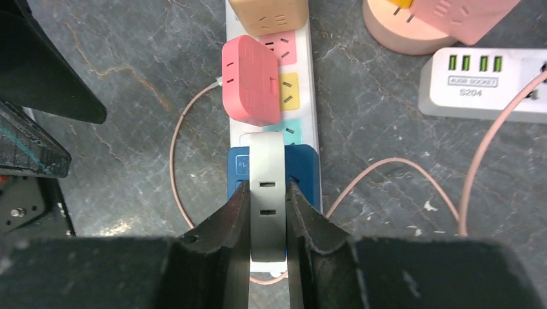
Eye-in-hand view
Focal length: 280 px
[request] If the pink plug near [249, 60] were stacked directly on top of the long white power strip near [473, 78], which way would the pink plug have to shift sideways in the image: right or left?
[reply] right
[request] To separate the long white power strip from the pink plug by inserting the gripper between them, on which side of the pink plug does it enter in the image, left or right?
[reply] right
